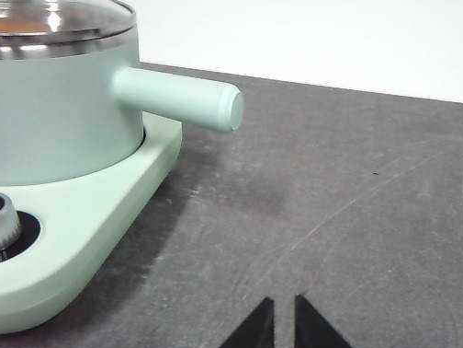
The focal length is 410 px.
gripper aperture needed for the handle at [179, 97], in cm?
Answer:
3 centimeters
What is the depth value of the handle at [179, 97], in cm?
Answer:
27 centimeters
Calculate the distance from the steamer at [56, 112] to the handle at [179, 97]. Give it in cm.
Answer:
7 centimeters
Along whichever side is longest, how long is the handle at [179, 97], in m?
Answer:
0.09 meters
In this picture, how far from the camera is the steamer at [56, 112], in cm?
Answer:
25 centimeters
